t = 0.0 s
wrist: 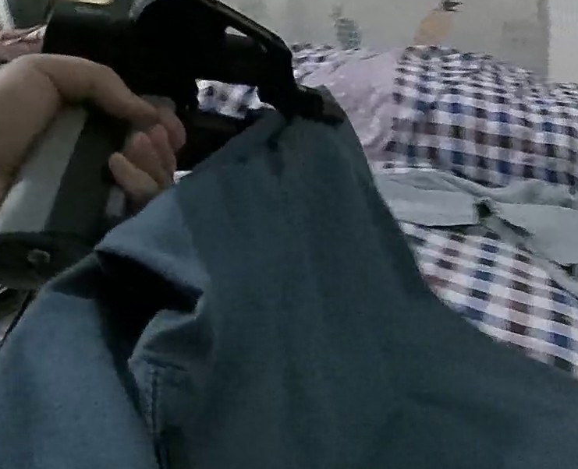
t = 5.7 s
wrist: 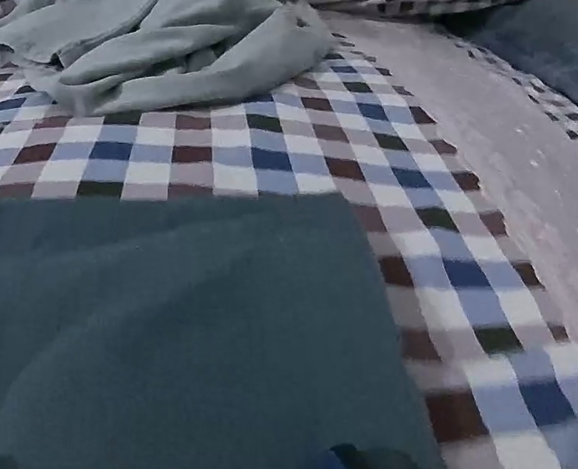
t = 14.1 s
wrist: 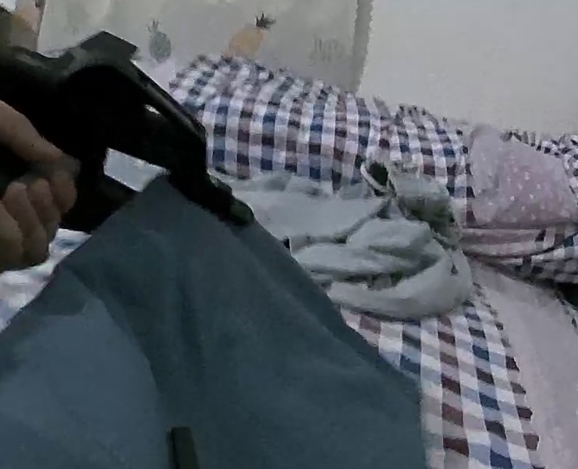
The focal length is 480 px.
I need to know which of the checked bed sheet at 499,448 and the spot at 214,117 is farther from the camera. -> the spot at 214,117
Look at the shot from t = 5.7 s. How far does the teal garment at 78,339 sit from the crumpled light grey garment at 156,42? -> 12.7 inches
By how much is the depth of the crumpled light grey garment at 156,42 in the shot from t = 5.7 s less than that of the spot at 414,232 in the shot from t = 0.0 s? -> 10.1 inches
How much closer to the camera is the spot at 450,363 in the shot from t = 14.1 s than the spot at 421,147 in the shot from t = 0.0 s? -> 15.7 inches
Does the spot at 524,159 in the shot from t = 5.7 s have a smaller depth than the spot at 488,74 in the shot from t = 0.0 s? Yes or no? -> yes
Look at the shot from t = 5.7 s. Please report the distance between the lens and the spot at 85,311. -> 5.6 inches
